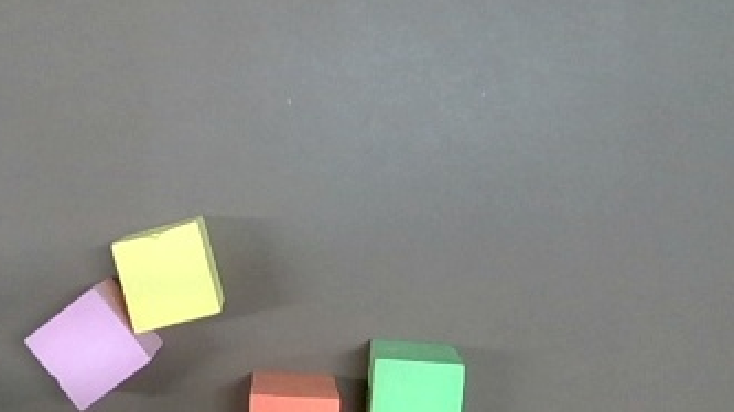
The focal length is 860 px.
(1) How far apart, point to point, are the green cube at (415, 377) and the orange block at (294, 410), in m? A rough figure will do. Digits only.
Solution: 0.08
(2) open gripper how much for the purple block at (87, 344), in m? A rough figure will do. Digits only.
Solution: 0.06
